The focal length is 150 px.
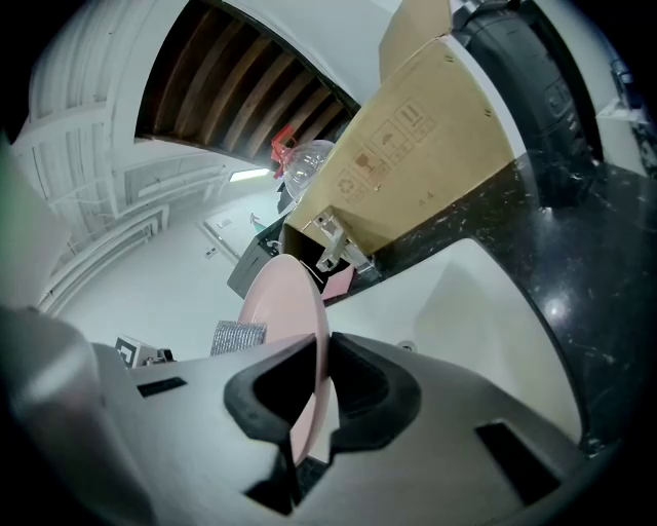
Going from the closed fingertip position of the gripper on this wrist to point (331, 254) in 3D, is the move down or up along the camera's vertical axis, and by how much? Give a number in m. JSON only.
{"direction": "up", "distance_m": 0.060}

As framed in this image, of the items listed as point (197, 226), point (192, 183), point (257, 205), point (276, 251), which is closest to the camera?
point (276, 251)

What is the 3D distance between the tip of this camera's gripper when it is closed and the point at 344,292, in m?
0.262

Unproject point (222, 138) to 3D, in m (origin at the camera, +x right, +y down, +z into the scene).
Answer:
(-1.177, -1.325, 1.250)

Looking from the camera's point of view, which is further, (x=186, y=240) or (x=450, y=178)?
(x=186, y=240)

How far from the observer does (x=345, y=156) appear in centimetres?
26.7

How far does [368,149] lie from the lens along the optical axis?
0.822 feet

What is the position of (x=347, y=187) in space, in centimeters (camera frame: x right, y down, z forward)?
(3.9, -14.9, 31.0)

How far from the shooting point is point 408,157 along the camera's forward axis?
0.245 meters

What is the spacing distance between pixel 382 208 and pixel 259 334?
0.336 m

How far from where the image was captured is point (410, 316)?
0.665ft

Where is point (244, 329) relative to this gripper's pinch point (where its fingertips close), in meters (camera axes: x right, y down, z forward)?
(-0.121, 0.055, 0.101)

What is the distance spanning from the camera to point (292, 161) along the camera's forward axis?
478 mm

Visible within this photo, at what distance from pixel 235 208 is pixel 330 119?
7.635 feet

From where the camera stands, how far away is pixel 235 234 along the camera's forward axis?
2497 mm

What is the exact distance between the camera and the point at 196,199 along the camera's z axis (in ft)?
7.103

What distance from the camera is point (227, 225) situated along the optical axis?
8.036 feet

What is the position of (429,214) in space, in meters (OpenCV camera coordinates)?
(0.230, -0.100, 0.311)

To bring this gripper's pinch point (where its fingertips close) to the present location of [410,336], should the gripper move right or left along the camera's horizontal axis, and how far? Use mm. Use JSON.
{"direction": "right", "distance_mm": 117}

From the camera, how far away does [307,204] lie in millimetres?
356

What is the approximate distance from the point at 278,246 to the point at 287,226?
274mm

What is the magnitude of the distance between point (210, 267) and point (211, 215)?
102.1 cm

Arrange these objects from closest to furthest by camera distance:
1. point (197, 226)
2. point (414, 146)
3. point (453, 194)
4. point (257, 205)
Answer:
point (414, 146), point (453, 194), point (197, 226), point (257, 205)

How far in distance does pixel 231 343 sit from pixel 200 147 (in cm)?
197.7

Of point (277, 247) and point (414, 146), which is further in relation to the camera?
point (277, 247)

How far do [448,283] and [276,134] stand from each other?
220.0 cm

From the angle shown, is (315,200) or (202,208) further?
(202,208)
